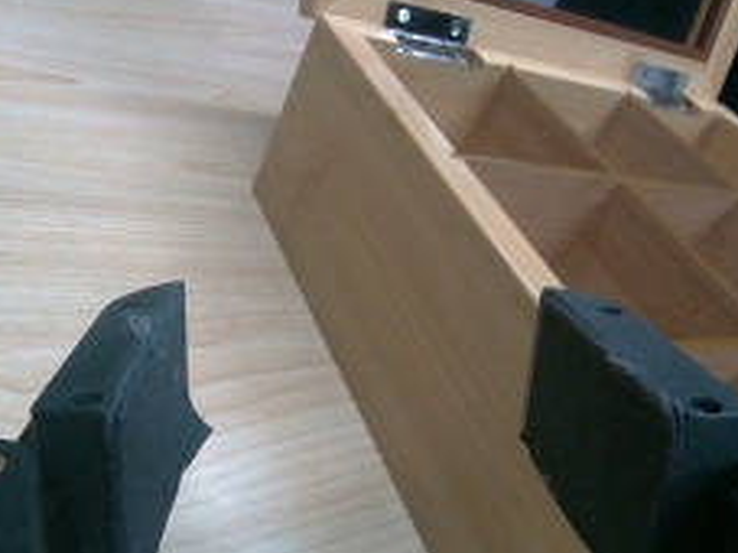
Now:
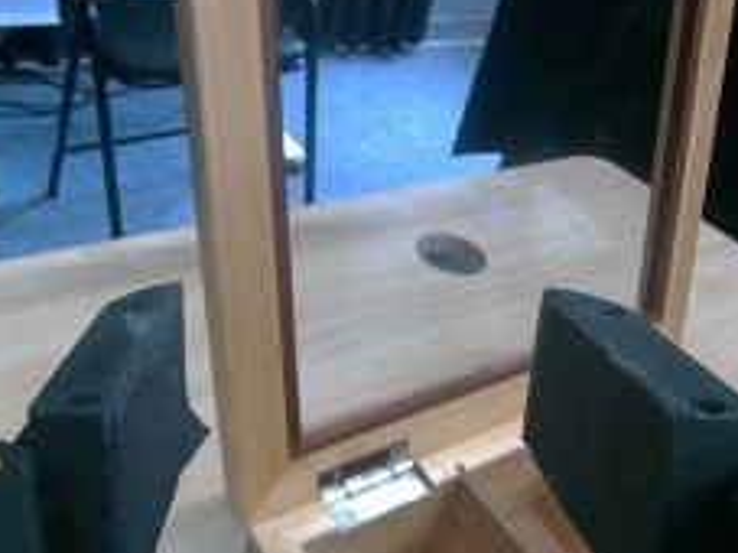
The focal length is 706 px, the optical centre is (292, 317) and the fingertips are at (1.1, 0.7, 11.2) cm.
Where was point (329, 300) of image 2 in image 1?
out of view
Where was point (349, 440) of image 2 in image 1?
out of view
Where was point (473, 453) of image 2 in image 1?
[523, 63]
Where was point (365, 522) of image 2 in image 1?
[420, 58]
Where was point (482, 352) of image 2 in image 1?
out of view
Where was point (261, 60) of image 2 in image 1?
out of view
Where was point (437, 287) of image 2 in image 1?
out of view
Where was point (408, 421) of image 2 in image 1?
[475, 5]
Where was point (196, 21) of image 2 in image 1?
out of view
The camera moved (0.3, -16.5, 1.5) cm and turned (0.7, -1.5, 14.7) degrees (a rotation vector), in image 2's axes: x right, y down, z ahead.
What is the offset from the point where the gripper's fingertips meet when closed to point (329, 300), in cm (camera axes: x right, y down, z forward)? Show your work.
Same point in image 1: out of view, so can't triangulate
Depth ≈ 22.5 cm
Right of the camera = (x - centre x) * depth / focal length = (329 - 292) * 22.5 / 706 = 1.2 cm
Down from the camera = (y - centre y) * depth / focal length = (300 - 317) * 22.5 / 706 = -0.5 cm
From the fingertips = (right, down, depth) - fingertips = (1.2, -0.5, 22.5) - (1.1, 0.7, 11.2) = (0.1, -1.2, 11.3) cm
If I closed now, would that point be between the fingertips? no
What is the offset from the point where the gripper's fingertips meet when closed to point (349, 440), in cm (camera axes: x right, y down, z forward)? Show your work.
Same point in image 1: out of view, so can't triangulate
Depth ≈ 23.7 cm
Right of the camera = (x - centre x) * depth / focal length = (349 - 292) * 23.7 / 706 = 1.9 cm
Down from the camera = (y - centre y) * depth / focal length = (440 - 317) * 23.7 / 706 = 4.1 cm
From the fingertips = (right, down, depth) - fingertips = (1.9, 4.1, 23.7) - (1.1, 0.7, 11.2) = (0.8, 3.4, 12.5) cm
If I closed now, would that point be between the fingertips? no
